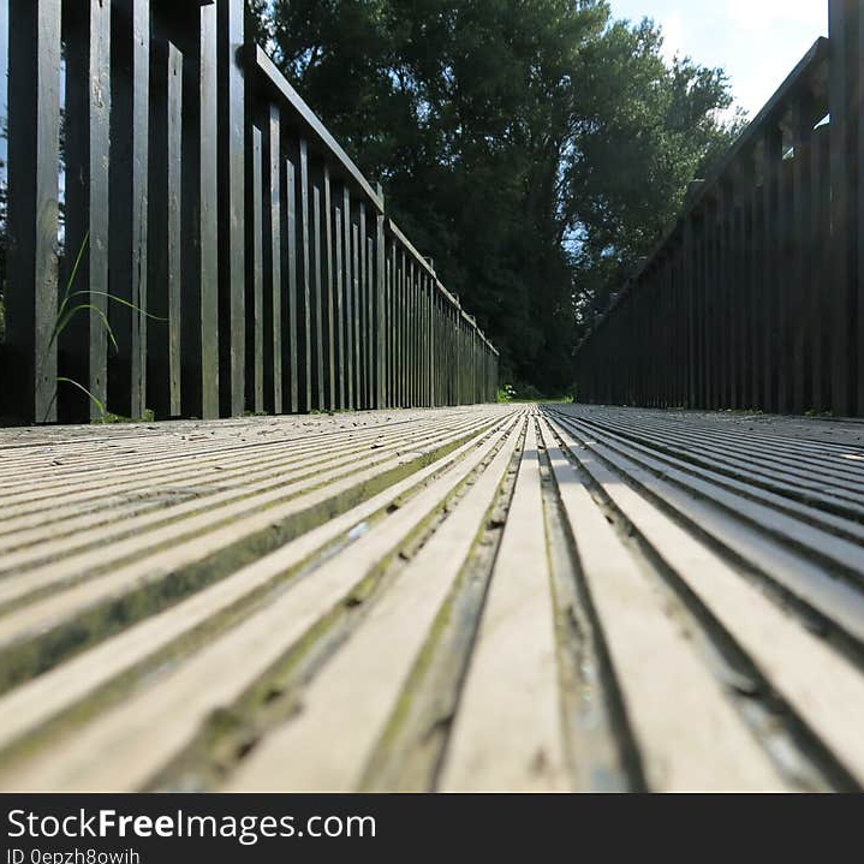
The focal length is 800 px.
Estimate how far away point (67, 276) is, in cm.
180.0
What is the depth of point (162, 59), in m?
2.167
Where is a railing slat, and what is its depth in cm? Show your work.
Pixel: (166, 236)
Edge pixels: (166, 41), (166, 416)
Size in the image = 416 - 41 = 375 px
Actual size ≈ 99.0 cm
Depth = focal length * actual size / size in the image = 800 * 99.0 / 375 = 211.2 cm
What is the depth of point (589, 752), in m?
0.552
